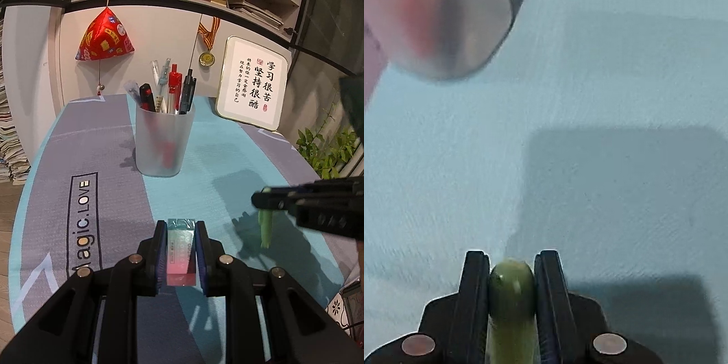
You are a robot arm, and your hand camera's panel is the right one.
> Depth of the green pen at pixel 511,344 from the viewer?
Approx. 11.7 cm
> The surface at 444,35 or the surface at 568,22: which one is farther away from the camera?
The surface at 568,22
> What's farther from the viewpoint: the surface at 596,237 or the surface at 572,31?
The surface at 572,31
